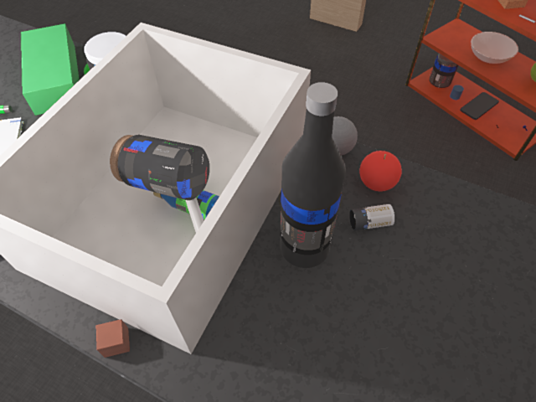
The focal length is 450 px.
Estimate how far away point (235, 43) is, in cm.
197.5
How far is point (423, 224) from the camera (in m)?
0.706
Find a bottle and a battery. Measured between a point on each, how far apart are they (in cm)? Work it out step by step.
Bottle: pixel (311, 183), depth: about 50.6 cm
Battery: pixel (372, 217), depth: about 67.7 cm
Difference across the image: about 11.7 cm
Depth difference = 67.7 - 50.6 = 17.1 cm
Straight-line distance = sqrt(difference across the image^2 + depth difference^2) = sqrt(11.7^2 + 17.1^2) = 20.7 cm
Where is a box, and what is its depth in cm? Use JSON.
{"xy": [48, 66], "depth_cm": 85.6}
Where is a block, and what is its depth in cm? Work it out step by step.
Position in the image: (112, 338)
Edges: (108, 322), (116, 354)
Size in pixels = sqrt((116 - 108)^2 + (354 - 322)^2) = 33 px
Physical size: about 4.2 cm
Distance from the camera = focal length * physical size / size in pixels = 450 * 4.2 / 33 = 57.3 cm
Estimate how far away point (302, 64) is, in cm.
188.6
